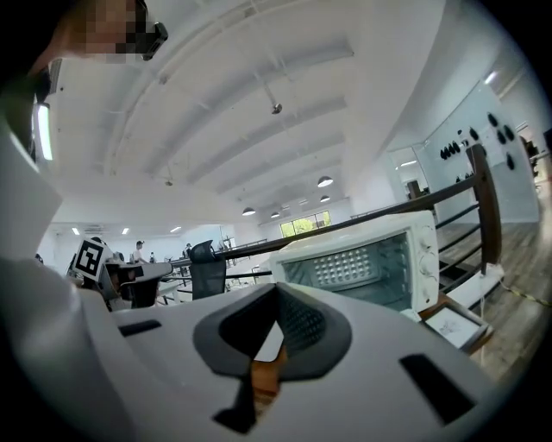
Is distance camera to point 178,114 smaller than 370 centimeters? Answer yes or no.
Yes
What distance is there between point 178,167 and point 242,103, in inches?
104.0 inches
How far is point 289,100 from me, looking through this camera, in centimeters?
224.1 centimeters
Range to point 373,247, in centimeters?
43.8 centimeters
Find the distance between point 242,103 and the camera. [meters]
2.032 meters
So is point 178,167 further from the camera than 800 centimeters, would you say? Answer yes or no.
No
